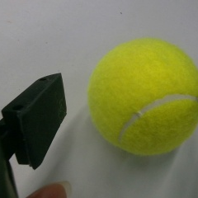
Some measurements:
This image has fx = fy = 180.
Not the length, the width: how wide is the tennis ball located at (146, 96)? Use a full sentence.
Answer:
The true width of the tennis ball located at (146, 96) is 2.3 in.
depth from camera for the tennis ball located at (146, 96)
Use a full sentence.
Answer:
The tennis ball located at (146, 96) appears at a camera distance of 3.0 in.
